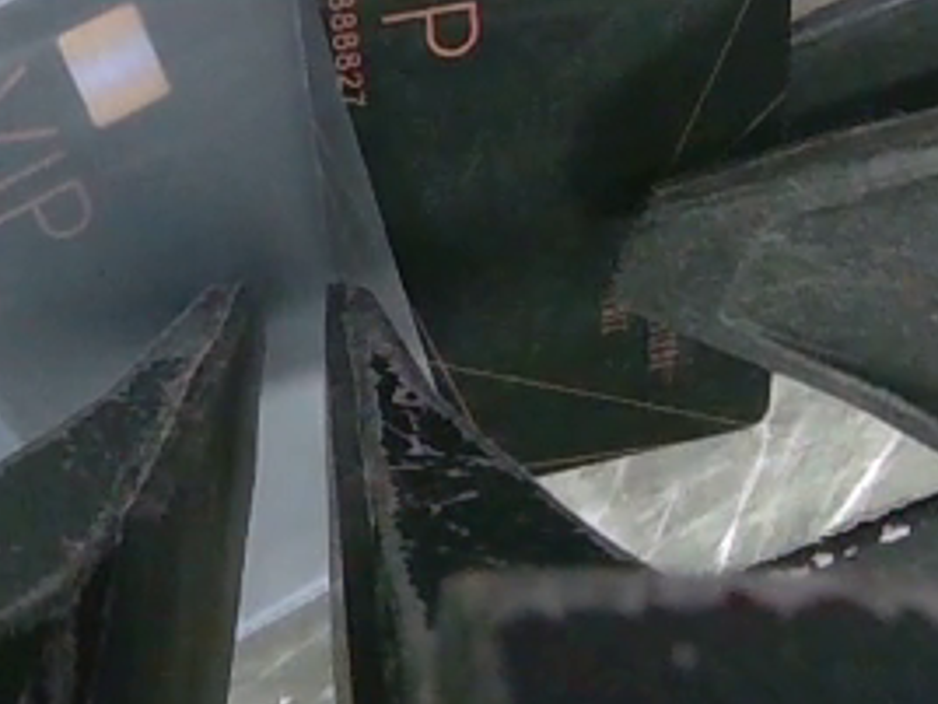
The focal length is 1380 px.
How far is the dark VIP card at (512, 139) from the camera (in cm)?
15.8
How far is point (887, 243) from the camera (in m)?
0.132
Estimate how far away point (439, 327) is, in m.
0.160
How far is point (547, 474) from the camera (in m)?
0.193
